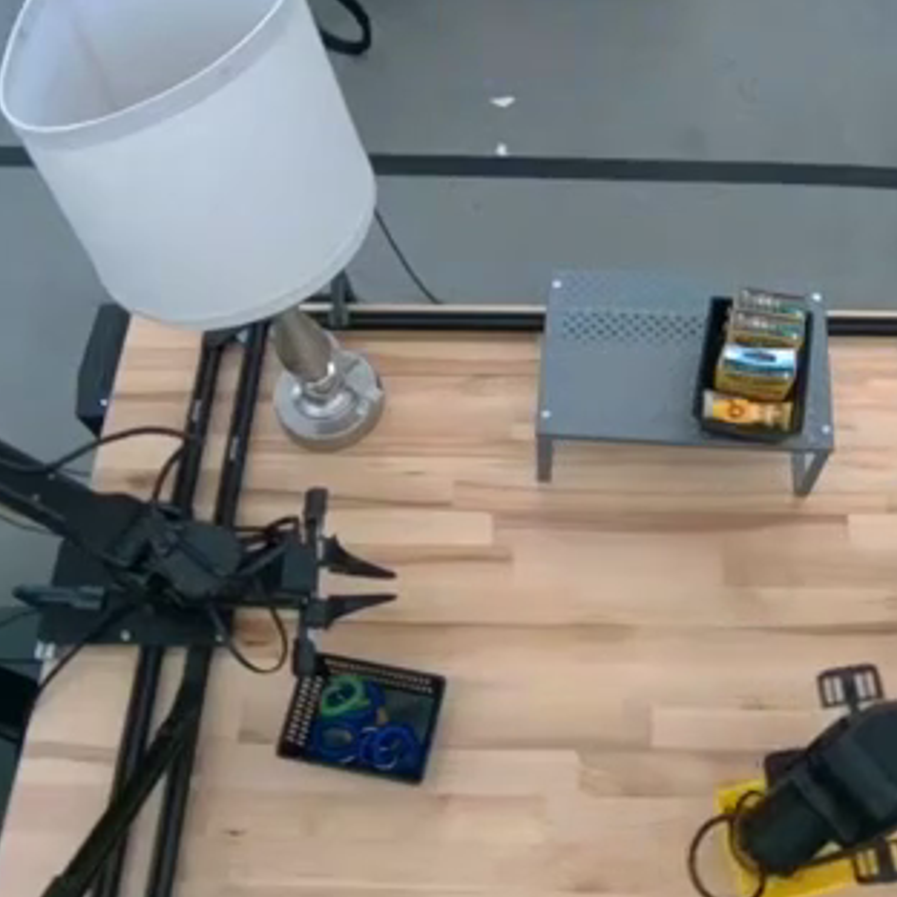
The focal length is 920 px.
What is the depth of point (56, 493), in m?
0.84
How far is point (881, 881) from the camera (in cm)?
75.5
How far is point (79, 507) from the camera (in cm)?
84.0
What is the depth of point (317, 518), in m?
0.89
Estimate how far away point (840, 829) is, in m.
0.67
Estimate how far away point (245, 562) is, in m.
0.87
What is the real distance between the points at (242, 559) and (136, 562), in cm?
9.2
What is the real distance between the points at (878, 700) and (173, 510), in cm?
66.3
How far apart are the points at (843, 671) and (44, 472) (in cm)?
74.9
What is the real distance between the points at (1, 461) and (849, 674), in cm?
78.8
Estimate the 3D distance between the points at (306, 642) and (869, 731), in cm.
51.0
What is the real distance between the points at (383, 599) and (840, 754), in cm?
47.3
